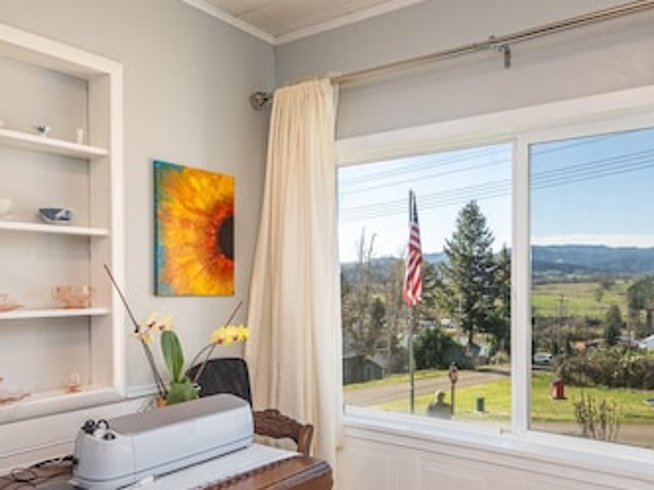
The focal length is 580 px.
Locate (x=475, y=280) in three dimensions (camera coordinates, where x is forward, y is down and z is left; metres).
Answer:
(2.61, 0.17, -0.67)

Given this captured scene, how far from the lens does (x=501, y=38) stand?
7.75 feet

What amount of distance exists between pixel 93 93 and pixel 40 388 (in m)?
1.21

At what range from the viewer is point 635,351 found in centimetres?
222

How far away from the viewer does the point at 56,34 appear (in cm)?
223

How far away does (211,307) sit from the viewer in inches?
109

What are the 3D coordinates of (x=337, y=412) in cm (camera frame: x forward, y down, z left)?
(265, 79, -5)

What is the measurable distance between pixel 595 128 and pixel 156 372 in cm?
205

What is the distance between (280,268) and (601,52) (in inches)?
62.8

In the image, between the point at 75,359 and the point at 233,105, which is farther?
the point at 233,105

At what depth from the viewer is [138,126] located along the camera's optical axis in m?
2.48

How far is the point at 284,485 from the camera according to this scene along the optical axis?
1.70 m

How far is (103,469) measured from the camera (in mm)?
1572

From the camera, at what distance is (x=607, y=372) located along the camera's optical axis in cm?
227

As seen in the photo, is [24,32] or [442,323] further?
[442,323]

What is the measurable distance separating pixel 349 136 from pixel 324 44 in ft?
1.65

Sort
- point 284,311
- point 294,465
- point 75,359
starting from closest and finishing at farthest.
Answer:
point 294,465 < point 75,359 < point 284,311

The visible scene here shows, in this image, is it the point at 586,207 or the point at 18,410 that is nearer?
the point at 18,410

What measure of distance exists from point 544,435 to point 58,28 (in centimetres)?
251

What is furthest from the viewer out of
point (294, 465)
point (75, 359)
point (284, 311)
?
point (284, 311)

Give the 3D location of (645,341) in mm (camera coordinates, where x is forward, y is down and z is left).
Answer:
(2200, 376, -1222)

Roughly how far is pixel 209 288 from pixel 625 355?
5.92ft

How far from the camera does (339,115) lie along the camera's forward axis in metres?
2.90
